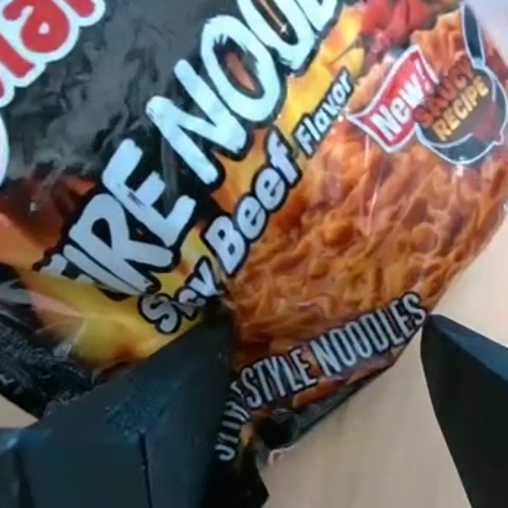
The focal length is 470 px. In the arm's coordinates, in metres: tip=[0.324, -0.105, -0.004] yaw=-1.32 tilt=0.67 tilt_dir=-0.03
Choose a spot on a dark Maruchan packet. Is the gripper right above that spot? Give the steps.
Dark Maruchan packet: at (245, 172)
Going straight down, the gripper lands at: (324, 332)
Gap right in the image ≈ -0.023 m
Gap up in the image ≈ 0.027 m
Image right, in the arm's axes = (cos(yaw), sin(yaw)) = (cos(-1.32), sin(-1.32)) = (0.248, -0.969)
Image up, in the arm's axes = (-sin(yaw), cos(yaw)) = (0.969, 0.248)
Move = gap right × image right + gap up × image up = -0.023 × (0.248, -0.969) + 0.027 × (0.969, 0.248) = (0.020, 0.029) m
Goal = tip + move = (0.324, -0.105) + (0.020, 0.029) = (0.344, -0.076) m
Length of the move = √(0.020² + 0.029²) = 0.035 m
Lined up (within 0.02 m)? 0.035 ≥ 0.02, so no
